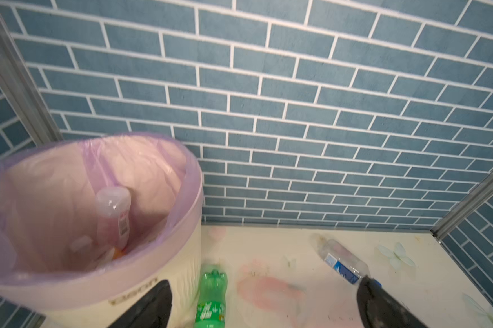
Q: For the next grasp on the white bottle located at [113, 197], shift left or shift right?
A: left
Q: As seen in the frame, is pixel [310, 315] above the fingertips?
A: no
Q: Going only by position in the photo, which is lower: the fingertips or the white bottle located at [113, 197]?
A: the fingertips
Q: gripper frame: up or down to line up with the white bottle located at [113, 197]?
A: down
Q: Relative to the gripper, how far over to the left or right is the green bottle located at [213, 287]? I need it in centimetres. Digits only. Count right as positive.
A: -10.8
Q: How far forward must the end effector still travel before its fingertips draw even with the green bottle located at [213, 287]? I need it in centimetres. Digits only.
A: 21.4
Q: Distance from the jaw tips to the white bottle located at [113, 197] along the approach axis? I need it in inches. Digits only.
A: 10.2
